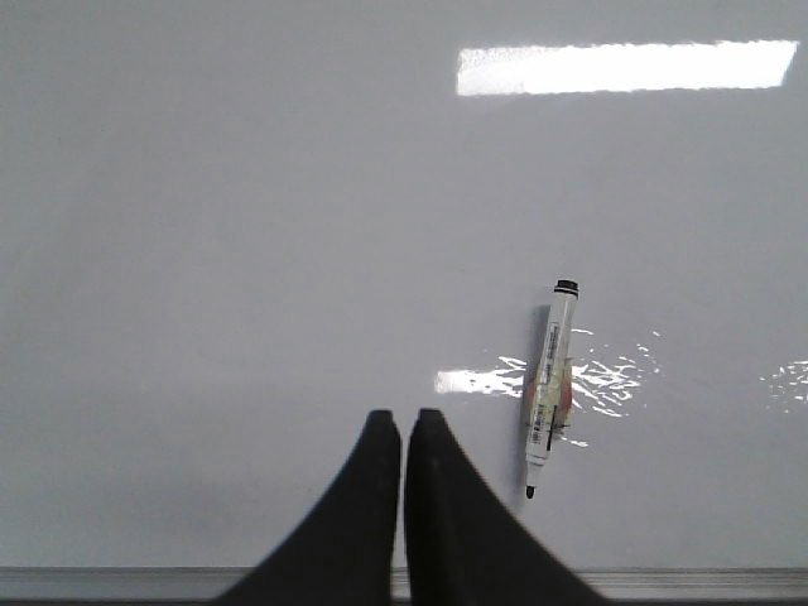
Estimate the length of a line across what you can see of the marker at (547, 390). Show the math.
Physical size ≈ 13.6 cm
Edges: (531, 497), (564, 281)
Size in pixels = √((564 − 531)² + (497 − 281)²) = 219 px
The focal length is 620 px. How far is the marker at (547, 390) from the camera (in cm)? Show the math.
Distance = focal length × physical size / size in pixels = 620 × 13.6 / 219 = 38.5 cm
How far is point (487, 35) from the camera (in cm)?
45.3
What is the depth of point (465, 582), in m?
0.065
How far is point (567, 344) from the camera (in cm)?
39.3
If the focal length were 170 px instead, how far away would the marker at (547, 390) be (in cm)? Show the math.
Distance = focal length × physical size / size in pixels = 170 × 13.6 / 219 = 10.6 cm
